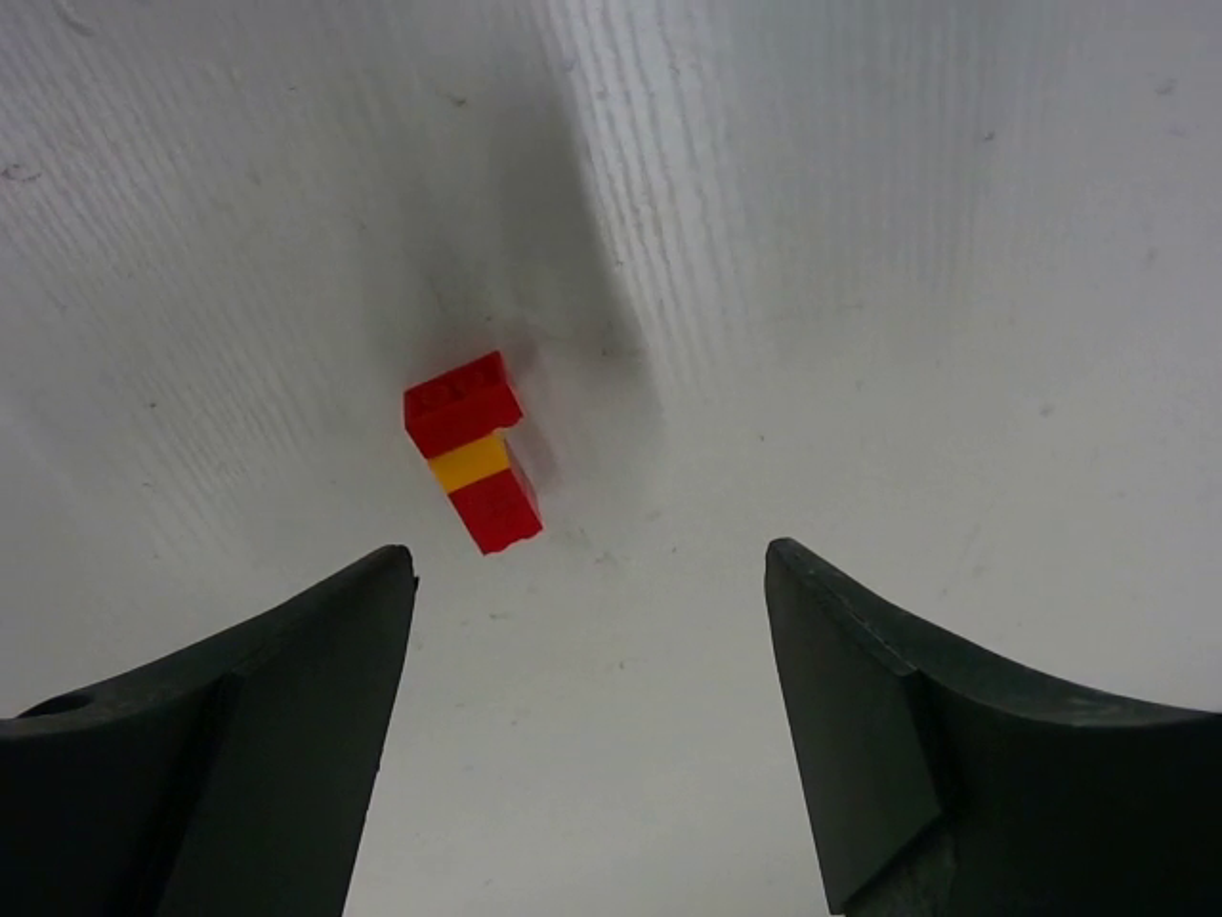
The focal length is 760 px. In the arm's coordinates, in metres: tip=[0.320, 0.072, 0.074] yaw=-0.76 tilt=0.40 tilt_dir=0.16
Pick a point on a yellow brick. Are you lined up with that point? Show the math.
Yellow brick: pixel (478, 459)
Where the gripper would land: (546, 441)
Offset right in the picture ≈ -0.017 m
Offset up in the picture ≈ 0.007 m, after correcting for the viewing angle (in raw pixels, the point is below the landing spot)
Picture right, in the arm's axes = (cos(yaw), sin(yaw)) = (cos(-0.76), sin(-0.76)) = (0.725, -0.689)
Picture up, in the arm's axes = (-sin(yaw), cos(yaw)) = (0.689, 0.725)
Move = offset right * picture right + offset up * picture up = -0.017 * (0.725, -0.689) + 0.007 * (0.689, 0.725) = (-0.008, 0.017) m
Target = tip + move = (0.320, 0.072) + (-0.008, 0.017) = (0.312, 0.089) m
Length of the move = sqrt((-0.008)^2 + 0.017^2) = 0.019 m
Lined up (within 0.02 m)? 0.019 < 0.02, so yes
